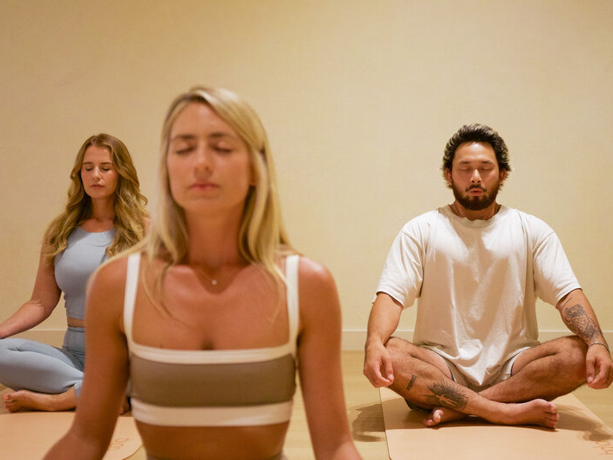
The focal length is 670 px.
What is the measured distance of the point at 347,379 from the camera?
3294mm

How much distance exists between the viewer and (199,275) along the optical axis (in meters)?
1.05

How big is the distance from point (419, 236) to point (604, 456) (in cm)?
100

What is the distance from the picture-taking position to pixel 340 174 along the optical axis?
411 cm

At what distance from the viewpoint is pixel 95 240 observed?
8.97ft

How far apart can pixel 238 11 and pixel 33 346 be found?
2.40m

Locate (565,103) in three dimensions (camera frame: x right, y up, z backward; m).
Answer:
(1.55, 0.76, -4.02)

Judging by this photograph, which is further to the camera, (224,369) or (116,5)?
(116,5)

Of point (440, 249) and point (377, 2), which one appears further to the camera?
point (377, 2)

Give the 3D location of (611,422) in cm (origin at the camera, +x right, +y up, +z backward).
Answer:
(116, -73, -256)

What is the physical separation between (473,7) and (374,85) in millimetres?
743

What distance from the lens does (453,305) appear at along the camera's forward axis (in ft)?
8.50

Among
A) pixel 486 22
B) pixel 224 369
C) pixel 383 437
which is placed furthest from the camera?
pixel 486 22

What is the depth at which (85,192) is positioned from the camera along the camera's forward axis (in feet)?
9.18

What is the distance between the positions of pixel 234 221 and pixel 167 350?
0.75 feet

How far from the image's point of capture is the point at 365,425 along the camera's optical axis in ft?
8.29

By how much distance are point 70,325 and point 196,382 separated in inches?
78.3

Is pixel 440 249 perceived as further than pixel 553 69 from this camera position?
No

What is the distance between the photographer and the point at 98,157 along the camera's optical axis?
2.69 meters

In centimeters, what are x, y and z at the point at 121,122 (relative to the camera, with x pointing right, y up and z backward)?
(-116, 67, -414)

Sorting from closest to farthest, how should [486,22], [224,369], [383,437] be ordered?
1. [224,369]
2. [383,437]
3. [486,22]

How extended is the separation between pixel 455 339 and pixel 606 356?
21.0 inches

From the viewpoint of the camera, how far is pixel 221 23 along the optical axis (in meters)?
4.10
